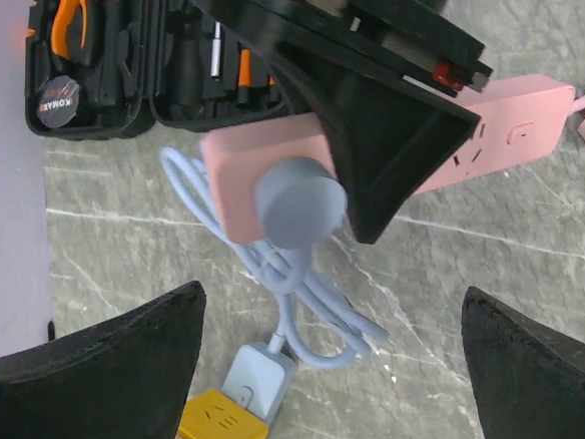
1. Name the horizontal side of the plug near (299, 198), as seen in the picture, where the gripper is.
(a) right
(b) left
a
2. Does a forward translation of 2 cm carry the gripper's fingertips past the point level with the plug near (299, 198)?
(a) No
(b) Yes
a
